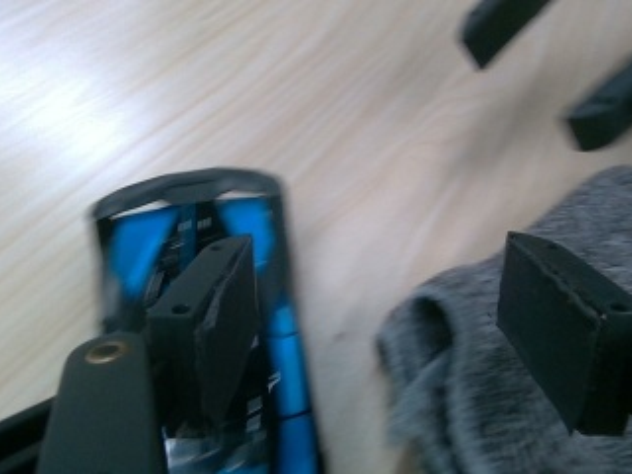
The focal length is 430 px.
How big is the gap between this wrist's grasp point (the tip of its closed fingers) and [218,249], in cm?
4.1

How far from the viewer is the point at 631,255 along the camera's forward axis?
0.16m

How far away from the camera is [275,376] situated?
0.420ft

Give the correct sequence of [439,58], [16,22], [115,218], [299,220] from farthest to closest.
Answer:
[16,22]
[439,58]
[299,220]
[115,218]

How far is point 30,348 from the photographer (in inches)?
6.29

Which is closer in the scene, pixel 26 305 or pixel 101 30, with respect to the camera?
pixel 26 305

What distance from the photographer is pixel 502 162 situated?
8.15 inches

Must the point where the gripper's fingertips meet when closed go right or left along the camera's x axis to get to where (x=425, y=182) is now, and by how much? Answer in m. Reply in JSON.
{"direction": "right", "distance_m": 0.036}

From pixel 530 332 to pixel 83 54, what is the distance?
0.28m

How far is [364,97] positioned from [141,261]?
15.0 centimetres

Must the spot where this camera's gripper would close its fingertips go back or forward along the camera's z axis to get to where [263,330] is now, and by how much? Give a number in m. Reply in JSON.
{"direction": "forward", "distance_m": 0.022}

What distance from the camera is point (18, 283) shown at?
175 mm

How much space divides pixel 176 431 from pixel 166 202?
4.09 inches

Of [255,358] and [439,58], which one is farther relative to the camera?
[439,58]

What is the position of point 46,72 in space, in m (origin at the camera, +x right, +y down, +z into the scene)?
(-0.153, -0.094, 0.251)

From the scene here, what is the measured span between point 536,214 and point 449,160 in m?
0.05

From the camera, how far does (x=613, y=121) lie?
132 mm

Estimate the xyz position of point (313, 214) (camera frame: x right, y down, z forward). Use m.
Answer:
(-0.001, -0.010, 0.192)

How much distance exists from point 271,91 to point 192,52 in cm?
6.1

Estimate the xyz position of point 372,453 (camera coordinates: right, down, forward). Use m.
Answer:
(0.018, 0.070, 0.138)

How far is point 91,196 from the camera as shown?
0.653 ft

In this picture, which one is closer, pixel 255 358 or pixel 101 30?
pixel 255 358

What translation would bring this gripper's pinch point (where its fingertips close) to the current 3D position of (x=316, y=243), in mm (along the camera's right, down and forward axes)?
(-15, -5, 70)

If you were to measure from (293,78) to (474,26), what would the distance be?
0.355ft

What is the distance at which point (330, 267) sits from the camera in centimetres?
17.6

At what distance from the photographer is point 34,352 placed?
0.522 feet

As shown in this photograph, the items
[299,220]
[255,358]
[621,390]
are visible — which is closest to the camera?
[621,390]
